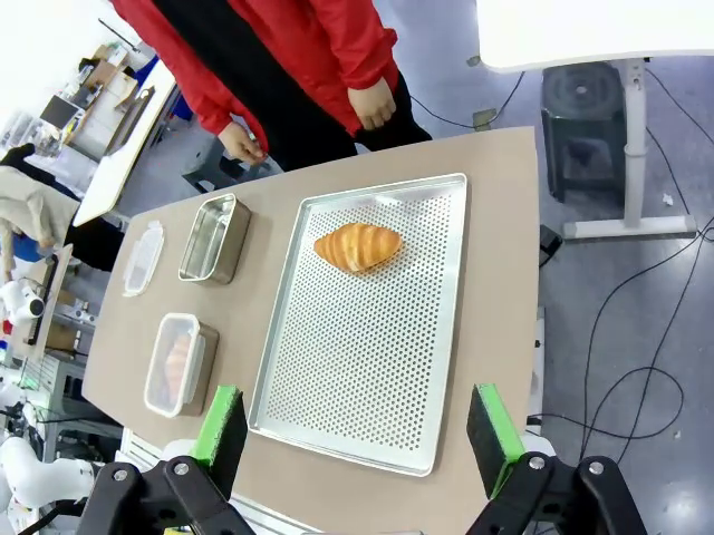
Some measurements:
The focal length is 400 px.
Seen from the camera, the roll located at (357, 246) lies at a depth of 56.2 cm.
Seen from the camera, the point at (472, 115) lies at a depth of 173.7 cm.
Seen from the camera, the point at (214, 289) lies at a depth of 77.4 cm.
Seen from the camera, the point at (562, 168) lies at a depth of 120.8 cm.
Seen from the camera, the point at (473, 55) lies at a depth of 187.7 cm.
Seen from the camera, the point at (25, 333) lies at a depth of 150.8 cm.
